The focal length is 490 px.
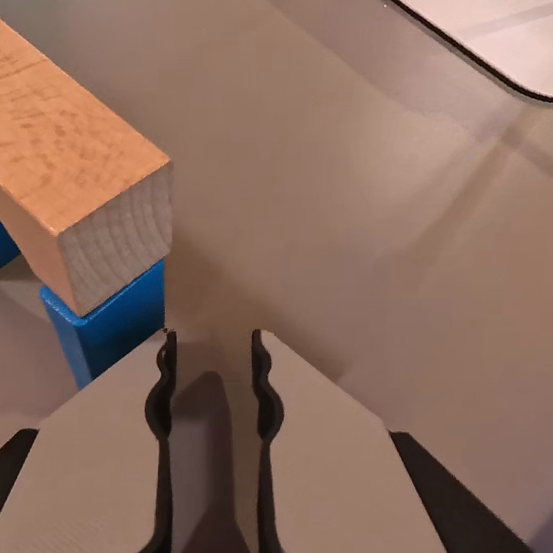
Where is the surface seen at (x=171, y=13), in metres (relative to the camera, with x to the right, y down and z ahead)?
(-0.059, -0.132, 0.291)

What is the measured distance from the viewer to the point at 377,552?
0.067 m

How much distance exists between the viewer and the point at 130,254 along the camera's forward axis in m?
0.109

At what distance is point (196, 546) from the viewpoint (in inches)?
5.38

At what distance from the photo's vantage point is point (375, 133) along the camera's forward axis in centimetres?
26.5

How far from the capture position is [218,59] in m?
0.276

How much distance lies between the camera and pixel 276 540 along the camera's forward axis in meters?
0.067

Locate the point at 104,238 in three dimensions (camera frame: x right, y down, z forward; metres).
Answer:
(-0.035, -0.006, 0.098)

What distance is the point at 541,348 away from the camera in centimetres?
20.8

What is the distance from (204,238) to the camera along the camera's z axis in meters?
0.208

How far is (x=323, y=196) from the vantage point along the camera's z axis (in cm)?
23.5
